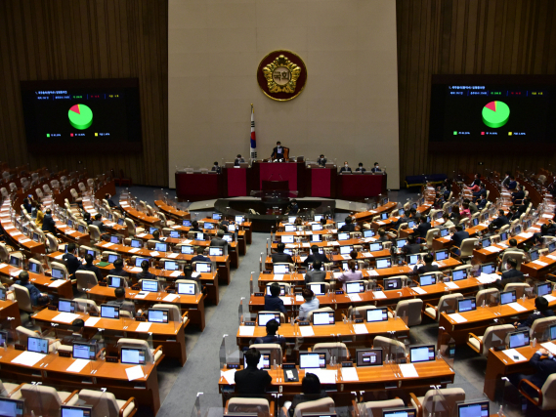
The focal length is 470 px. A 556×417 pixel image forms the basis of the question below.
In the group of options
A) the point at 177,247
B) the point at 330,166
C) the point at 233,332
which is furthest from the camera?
the point at 330,166

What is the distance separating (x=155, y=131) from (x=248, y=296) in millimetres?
13712

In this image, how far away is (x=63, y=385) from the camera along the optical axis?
6.30 meters

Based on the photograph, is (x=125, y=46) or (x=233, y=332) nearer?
(x=233, y=332)

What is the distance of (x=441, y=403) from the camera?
5.15 metres

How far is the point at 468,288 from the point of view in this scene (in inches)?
342

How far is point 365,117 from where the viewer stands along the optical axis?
2006 centimetres

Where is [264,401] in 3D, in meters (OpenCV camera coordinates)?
(-0.15, 2.09, 5.11)

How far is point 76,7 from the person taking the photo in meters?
21.0

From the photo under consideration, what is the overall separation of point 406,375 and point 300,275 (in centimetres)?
373

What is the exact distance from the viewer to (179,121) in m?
20.6

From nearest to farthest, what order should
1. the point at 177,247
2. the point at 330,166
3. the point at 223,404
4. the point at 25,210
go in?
1. the point at 223,404
2. the point at 177,247
3. the point at 25,210
4. the point at 330,166

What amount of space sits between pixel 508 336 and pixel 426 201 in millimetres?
10466

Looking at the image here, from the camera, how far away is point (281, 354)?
6156 mm

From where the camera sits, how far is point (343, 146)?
67.0ft

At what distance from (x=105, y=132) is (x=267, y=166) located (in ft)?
26.7

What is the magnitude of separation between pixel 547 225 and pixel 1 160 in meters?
23.0

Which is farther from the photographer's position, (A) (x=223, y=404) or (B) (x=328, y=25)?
(B) (x=328, y=25)

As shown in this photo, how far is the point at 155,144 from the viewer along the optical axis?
71.9ft

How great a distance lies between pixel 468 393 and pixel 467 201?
33.6ft

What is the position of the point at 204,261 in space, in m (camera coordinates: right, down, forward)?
(-1.52, 1.10, 9.83)

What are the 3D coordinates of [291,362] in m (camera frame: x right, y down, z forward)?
(0.18, 2.06, 6.31)
